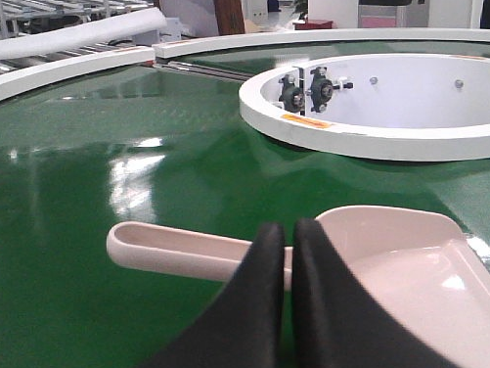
What is the depth gap between the gripper fingertips and the dustpan at <408, 261>, along the approach direction only, in metres? approx. 0.244 meters
Looking at the image, is the dustpan at <408, 261> situated on the gripper's left or right? right
Which vertical way does the arm shift, in its camera's picture, to aim straight at the dustpan at <408, 261>? down
